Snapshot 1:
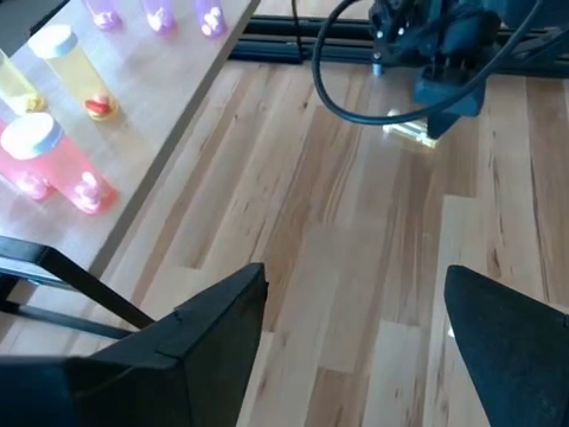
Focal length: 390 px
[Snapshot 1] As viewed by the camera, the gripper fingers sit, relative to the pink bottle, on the right.
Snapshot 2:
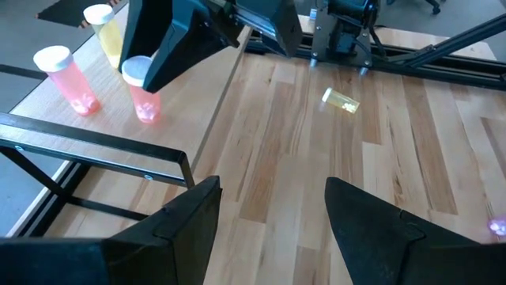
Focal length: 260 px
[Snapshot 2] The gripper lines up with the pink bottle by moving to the left.
